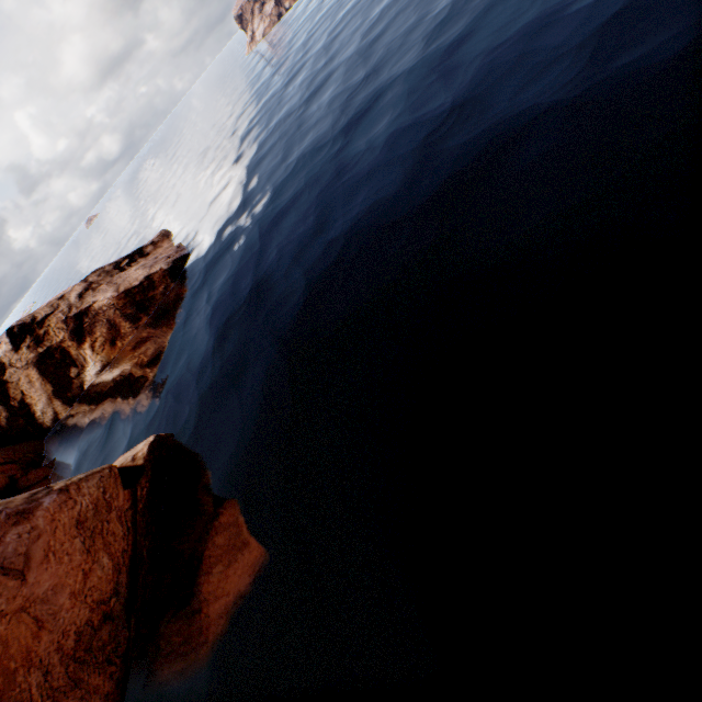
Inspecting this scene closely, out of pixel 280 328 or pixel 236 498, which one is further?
pixel 280 328

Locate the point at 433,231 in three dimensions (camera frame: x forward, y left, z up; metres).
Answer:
(18.55, -4.38, 6.29)

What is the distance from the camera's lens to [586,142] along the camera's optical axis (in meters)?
15.3

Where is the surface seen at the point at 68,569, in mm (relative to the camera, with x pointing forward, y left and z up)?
(15117, 12165, -9425)

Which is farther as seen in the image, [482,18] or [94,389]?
[94,389]

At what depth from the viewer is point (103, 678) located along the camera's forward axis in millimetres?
15312

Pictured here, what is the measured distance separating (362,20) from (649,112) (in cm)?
5457

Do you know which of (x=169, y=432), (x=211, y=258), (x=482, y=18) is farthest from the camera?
(x=211, y=258)

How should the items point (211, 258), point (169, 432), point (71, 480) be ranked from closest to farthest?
point (71, 480) < point (169, 432) < point (211, 258)

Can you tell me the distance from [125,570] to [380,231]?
2259 centimetres

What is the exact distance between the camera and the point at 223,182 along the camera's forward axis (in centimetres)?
5450

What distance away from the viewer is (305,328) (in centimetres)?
2134

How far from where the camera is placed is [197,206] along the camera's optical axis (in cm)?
5703

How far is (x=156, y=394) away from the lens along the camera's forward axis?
99.1 feet

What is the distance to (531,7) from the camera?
2378 centimetres

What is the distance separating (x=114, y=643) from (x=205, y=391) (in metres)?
13.9

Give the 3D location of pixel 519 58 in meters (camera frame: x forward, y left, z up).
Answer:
(21.62, -10.37, 18.01)

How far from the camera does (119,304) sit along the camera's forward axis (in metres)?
42.2

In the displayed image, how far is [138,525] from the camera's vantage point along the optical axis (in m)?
18.6

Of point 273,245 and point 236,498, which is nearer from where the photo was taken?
point 236,498

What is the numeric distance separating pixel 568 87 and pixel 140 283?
146 ft

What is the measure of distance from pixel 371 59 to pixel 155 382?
41613 mm

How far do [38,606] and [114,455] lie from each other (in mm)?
16766
